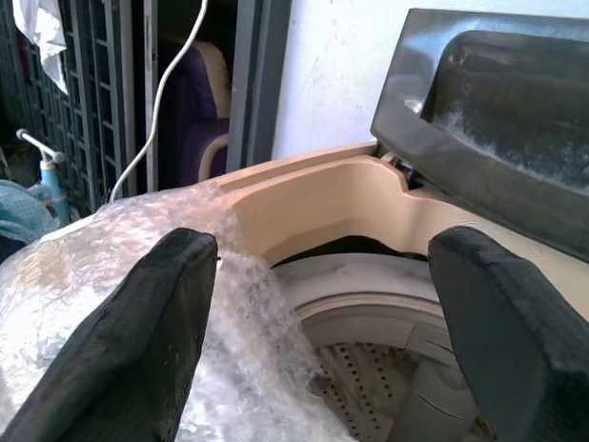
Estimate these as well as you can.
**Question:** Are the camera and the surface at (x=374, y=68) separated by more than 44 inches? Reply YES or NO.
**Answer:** NO

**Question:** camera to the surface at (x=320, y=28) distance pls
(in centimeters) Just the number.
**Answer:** 69.4

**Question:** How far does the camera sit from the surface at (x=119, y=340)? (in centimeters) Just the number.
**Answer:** 6.0

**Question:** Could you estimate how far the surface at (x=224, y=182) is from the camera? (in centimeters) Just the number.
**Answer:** 34.3

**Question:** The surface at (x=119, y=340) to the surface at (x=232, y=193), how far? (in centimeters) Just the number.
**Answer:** 28.6

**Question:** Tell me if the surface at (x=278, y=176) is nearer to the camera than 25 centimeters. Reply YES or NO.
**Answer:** NO

